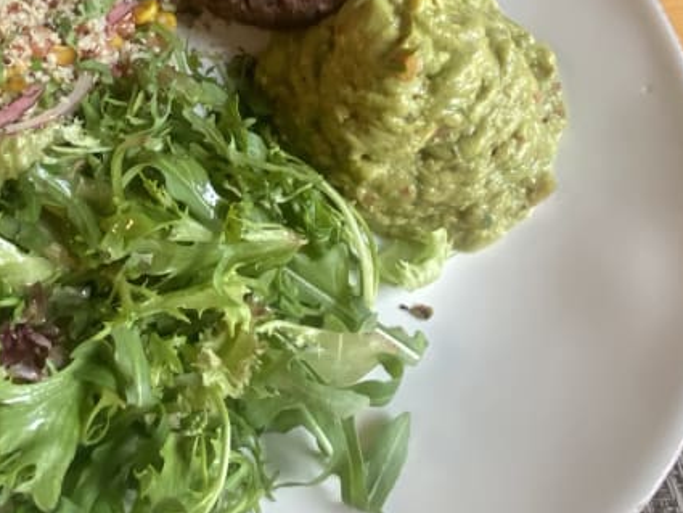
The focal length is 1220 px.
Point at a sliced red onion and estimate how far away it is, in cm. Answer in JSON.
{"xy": [57, 108], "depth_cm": 35.5}
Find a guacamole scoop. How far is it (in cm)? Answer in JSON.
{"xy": [421, 106], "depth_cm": 33.5}
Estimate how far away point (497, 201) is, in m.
0.35
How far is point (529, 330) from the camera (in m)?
0.34
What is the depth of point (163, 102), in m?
0.36
